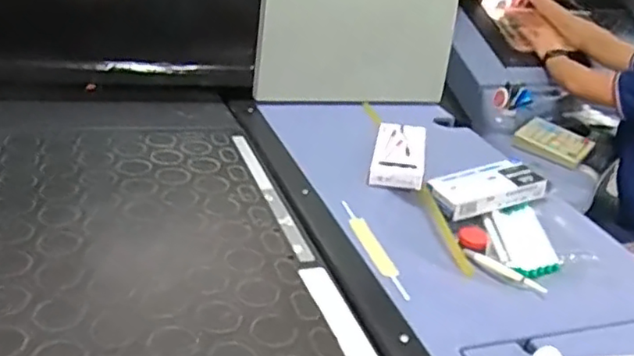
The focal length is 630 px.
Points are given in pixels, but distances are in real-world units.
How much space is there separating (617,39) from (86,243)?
172.9 centimetres

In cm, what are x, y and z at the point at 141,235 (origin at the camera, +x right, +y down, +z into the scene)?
(-18.6, 6.1, 66.4)

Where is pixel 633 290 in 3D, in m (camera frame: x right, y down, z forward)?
(0.349, 0.124, 0.691)

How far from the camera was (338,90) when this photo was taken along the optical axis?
44.15 inches

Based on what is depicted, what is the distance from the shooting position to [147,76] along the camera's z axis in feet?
3.343

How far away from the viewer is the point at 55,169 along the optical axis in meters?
0.760

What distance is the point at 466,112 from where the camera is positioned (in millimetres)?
1686

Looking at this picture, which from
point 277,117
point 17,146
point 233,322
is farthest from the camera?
point 277,117

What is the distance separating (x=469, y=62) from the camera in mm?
1682

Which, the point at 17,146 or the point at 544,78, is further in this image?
the point at 544,78

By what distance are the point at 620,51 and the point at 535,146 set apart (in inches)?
24.45

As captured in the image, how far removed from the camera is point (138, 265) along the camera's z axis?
0.613 metres

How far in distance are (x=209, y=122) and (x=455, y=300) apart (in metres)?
0.501

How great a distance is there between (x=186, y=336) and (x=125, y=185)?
0.899ft

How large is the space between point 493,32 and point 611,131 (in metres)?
0.434

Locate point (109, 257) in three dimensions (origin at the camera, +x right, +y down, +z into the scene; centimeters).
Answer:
(-20.7, 7.9, 62.5)

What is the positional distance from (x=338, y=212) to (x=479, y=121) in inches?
40.52

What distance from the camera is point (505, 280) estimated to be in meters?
0.701

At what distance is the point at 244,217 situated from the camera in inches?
28.54

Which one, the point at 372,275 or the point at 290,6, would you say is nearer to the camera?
the point at 372,275

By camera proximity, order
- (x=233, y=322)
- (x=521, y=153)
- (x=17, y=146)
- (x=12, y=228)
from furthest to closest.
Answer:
(x=521, y=153) > (x=17, y=146) > (x=12, y=228) > (x=233, y=322)

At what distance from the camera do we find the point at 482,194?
0.825 meters

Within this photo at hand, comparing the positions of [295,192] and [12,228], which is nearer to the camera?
[12,228]
